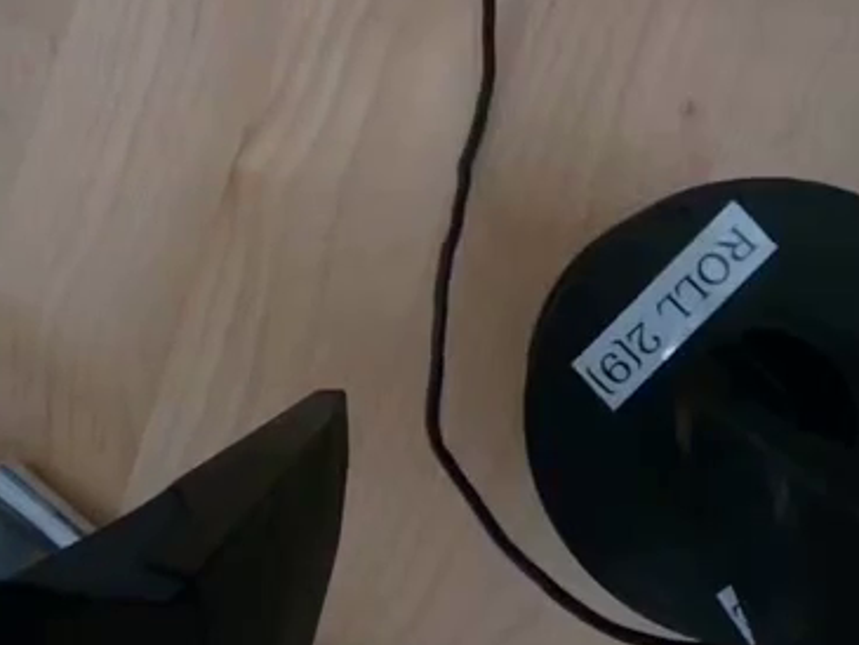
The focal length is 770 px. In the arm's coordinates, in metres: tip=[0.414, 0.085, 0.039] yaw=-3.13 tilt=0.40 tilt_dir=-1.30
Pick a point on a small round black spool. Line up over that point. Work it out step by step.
Small round black spool: at (768, 375)
Spot straight below the gripper: (525, 428)
Offset right in the image ≈ 0.034 m
Offset up in the image ≈ 0.008 m
Image right, in the arm's axes = (cos(yaw), sin(yaw)) = (cos(-3.13), sin(-3.13)) = (-1.000, -0.012)
Image up, in the arm's axes = (-sin(yaw), cos(yaw)) = (0.012, -1.000)
Move = offset right * image right + offset up * image up = 0.034 * (-1.000, -0.012) + 0.008 * (0.012, -1.000) = (-0.034, -0.008) m
New position = tip + move = (0.414, 0.085) + (-0.034, -0.008) = (0.380, 0.077) m
Distance to move = sqrt((-0.034)^2 + (-0.008)^2) = 0.035 m
Lined up already (within 0.02 m)? 0.035 >= 0.02, so no
